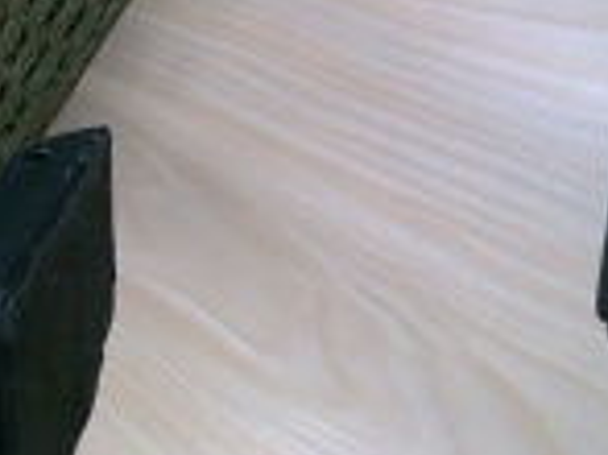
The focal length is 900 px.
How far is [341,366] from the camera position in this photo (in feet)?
0.840

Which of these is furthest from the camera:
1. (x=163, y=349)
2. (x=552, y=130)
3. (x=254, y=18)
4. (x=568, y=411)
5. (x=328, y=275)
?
(x=254, y=18)

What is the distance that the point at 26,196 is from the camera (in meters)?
0.082

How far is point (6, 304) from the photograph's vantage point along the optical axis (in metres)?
0.068

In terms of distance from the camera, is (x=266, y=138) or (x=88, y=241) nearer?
(x=88, y=241)

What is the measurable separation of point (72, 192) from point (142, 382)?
8.67 inches

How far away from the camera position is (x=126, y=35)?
374 mm

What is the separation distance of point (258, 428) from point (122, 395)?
0.058 m

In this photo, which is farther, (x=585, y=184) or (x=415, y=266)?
(x=415, y=266)

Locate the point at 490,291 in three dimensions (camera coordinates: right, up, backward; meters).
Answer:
(0.048, -0.016, -0.238)

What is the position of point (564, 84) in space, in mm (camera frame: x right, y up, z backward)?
(71, 39, -246)

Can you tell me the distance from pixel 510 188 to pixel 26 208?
18.4cm

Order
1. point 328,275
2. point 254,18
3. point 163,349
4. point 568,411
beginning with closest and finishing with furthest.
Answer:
point 568,411 < point 328,275 < point 163,349 < point 254,18

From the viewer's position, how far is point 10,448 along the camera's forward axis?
0.071m

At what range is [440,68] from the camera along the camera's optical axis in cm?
27.2

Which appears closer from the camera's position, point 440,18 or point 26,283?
point 26,283

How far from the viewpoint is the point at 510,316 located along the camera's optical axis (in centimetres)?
23.3

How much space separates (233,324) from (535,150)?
0.348 ft

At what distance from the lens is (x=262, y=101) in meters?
0.310

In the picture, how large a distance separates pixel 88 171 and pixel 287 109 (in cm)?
21.6

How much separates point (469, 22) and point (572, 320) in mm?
98

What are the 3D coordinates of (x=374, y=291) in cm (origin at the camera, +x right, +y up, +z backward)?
(2.0, -1.7, -25.8)

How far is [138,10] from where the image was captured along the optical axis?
0.375 meters
